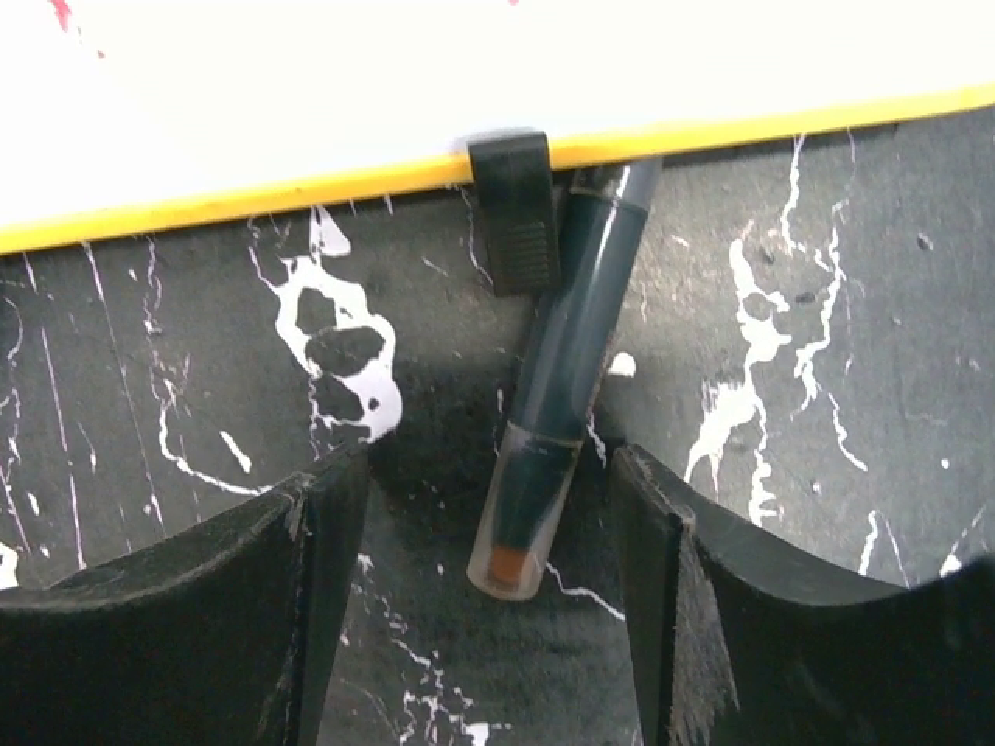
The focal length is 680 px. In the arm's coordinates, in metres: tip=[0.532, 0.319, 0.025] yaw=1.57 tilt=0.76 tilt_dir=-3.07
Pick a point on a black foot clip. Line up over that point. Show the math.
Black foot clip: pixel (513, 210)
Spot straight below the gripper: (487, 455)
Offset right in the image ≈ 0.008 m
Offset up in the image ≈ 0.050 m
Image right, in the arm's axes = (cos(yaw), sin(yaw)) = (cos(1.57), sin(1.57)) = (0.001, 1.000)
Image up, in the arm's axes = (-sin(yaw), cos(yaw)) = (-1.000, 0.001)
Move = offset right × image right + offset up × image up = 0.008 × (0.001, 1.000) + 0.050 × (-1.000, 0.001) = (-0.050, 0.008) m
Goal = tip + move = (0.532, 0.319) + (-0.050, 0.008) = (0.482, 0.327) m
Length of the move = √((-0.050)² + 0.008²) = 0.051 m
Lined up before moving (within 0.02 m)? 0.051 ≥ 0.02, so no
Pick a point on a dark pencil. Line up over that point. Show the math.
Dark pencil: pixel (566, 344)
Spot straight below the gripper: (487, 455)
Offset right in the image ≈ 0.018 m
Offset up in the image ≈ 0.026 m
Image right, in the arm's axes = (cos(yaw), sin(yaw)) = (cos(1.57), sin(1.57)) = (0.001, 1.000)
Image up, in the arm's axes = (-sin(yaw), cos(yaw)) = (-1.000, 0.001)
Move = offset right × image right + offset up × image up = 0.018 × (0.001, 1.000) + 0.026 × (-1.000, 0.001) = (-0.026, 0.018) m
Goal = tip + move = (0.532, 0.319) + (-0.026, 0.018) = (0.506, 0.337) m
Length of the move = √((-0.026)² + 0.018²) = 0.032 m
Lined up before moving (within 0.02 m)? 0.032 ≥ 0.02, so no
